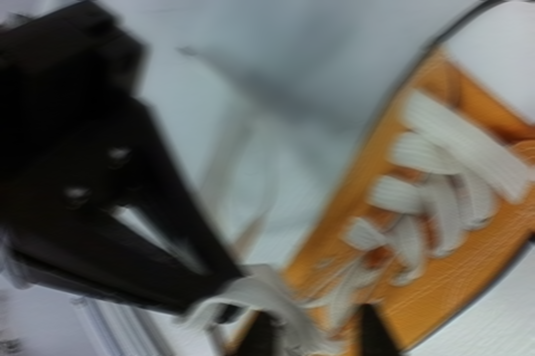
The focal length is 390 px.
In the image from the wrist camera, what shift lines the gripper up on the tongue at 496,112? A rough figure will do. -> Jog 6 cm to the right and 4 cm up.
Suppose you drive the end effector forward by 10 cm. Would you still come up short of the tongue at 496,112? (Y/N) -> N
